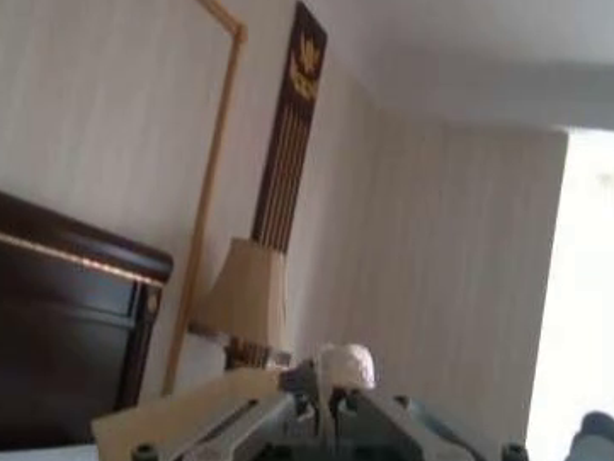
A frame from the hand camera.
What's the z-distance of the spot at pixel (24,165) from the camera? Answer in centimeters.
157.9

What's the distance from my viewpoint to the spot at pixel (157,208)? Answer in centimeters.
205.9

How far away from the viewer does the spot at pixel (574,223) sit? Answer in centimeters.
367.3

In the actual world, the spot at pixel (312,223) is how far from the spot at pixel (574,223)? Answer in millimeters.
1803

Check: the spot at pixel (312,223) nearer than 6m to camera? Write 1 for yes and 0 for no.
1

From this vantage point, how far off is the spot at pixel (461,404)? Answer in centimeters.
324.3

